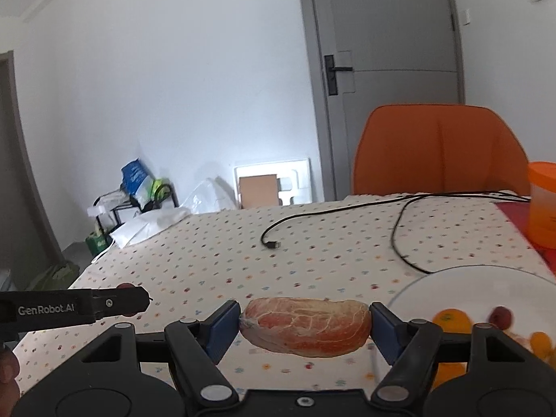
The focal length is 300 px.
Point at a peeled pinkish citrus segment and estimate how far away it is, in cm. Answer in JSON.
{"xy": [305, 326], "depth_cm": 12.2}
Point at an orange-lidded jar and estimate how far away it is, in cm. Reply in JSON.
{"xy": [555, 206], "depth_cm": 30.3}
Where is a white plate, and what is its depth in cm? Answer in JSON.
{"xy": [478, 287], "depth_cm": 25.5}
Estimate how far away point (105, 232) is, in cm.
188.1
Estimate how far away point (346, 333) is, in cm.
12.0
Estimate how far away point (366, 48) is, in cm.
140.2
